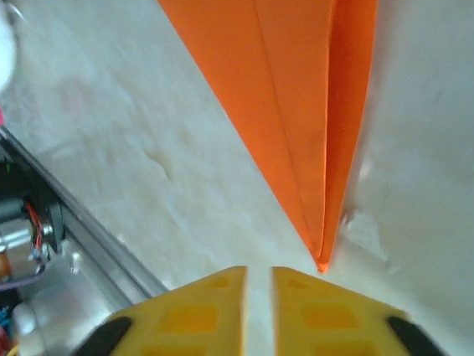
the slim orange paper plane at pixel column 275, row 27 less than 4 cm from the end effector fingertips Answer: No.
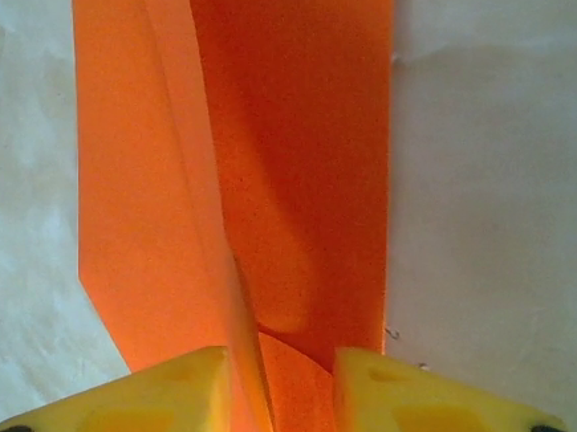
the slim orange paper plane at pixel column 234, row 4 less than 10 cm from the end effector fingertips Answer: Yes.
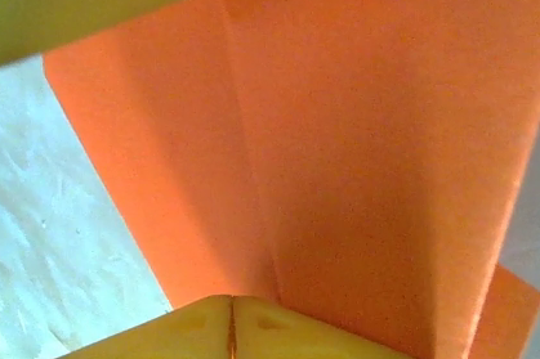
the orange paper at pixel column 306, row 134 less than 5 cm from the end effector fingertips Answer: Yes.
